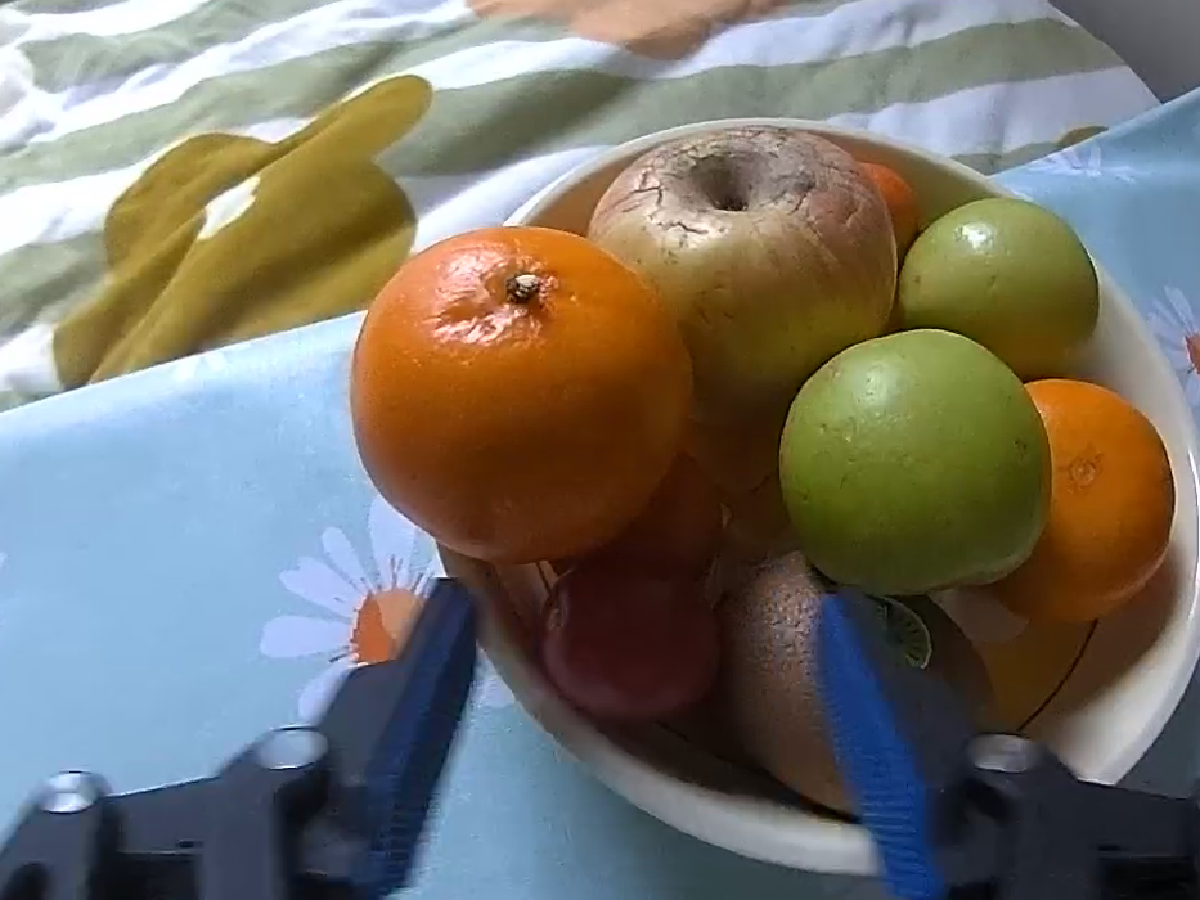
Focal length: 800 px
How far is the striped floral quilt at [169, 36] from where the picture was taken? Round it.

56 cm

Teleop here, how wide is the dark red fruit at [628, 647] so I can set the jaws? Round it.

3 cm

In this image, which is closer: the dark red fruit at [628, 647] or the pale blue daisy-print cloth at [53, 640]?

the dark red fruit

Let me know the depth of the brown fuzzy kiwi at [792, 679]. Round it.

13 cm

